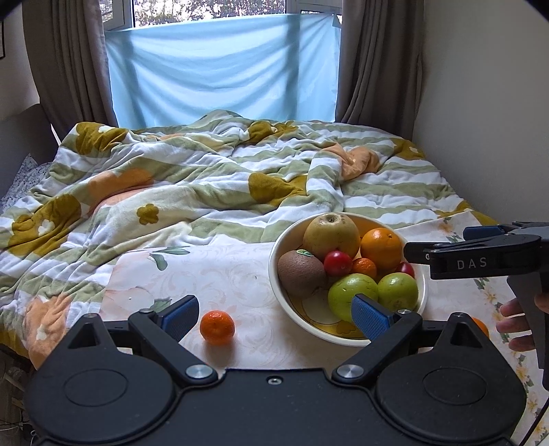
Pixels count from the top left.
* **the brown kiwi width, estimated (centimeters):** 5.2
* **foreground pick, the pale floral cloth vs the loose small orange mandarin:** loose small orange mandarin
